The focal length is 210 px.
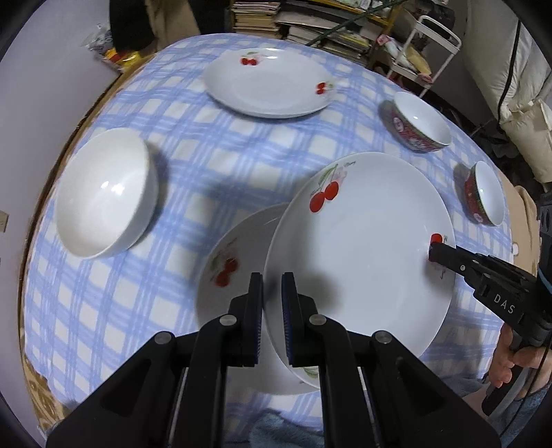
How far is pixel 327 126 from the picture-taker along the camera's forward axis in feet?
0.792

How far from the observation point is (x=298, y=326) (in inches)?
3.06

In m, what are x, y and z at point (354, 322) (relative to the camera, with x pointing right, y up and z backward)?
(0.066, -0.079, -0.151)

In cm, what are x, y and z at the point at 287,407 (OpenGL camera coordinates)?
(1.6, -20.1, -16.9)

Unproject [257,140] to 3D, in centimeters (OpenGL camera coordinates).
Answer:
(-1.8, 9.6, -23.2)

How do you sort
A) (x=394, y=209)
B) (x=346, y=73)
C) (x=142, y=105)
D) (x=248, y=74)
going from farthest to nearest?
(x=346, y=73)
(x=248, y=74)
(x=142, y=105)
(x=394, y=209)

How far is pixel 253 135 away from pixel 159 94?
0.176m

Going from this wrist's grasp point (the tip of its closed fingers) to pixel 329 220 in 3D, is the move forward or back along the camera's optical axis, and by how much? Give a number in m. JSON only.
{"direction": "forward", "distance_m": 0.019}

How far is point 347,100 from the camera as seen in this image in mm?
265

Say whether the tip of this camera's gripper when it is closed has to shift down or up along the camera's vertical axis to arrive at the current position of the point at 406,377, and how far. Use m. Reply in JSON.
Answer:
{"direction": "down", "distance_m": 0.017}

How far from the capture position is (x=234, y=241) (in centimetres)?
17.8

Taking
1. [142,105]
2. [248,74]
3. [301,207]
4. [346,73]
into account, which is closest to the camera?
[301,207]

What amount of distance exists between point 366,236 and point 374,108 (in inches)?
9.61

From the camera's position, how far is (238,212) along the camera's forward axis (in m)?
0.215

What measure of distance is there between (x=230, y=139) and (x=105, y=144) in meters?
0.149

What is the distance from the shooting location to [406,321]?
0.505 feet

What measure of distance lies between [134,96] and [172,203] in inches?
9.37

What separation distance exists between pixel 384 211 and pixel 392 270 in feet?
0.173

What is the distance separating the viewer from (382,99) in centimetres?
28.7

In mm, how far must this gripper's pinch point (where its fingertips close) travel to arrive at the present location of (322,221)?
53

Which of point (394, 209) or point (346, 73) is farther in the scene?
point (346, 73)

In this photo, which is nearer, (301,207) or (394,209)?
(301,207)

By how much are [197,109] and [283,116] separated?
113 millimetres

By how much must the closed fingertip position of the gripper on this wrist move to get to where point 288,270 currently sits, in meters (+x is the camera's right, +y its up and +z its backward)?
(0.010, 0.006, -0.002)

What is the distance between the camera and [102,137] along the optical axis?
16.0cm

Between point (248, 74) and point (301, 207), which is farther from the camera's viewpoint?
point (248, 74)

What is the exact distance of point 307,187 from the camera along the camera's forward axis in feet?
0.425
